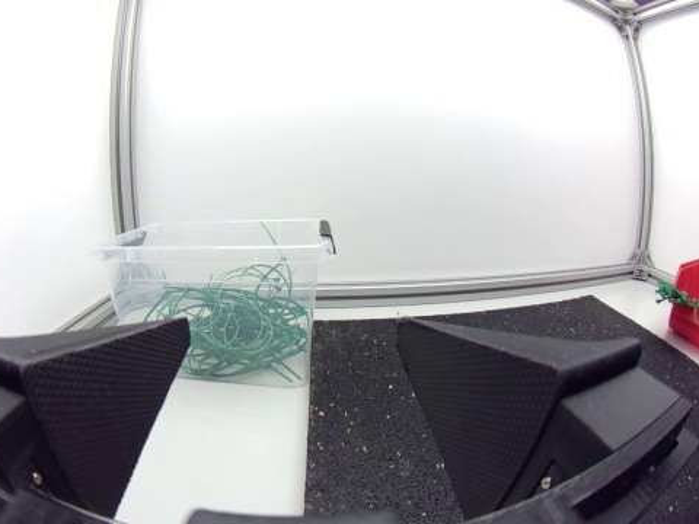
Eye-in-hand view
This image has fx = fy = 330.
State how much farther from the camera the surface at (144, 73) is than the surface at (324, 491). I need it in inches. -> 10.8
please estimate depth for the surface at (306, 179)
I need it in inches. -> 23.2
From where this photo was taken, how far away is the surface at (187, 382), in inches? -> 13.9
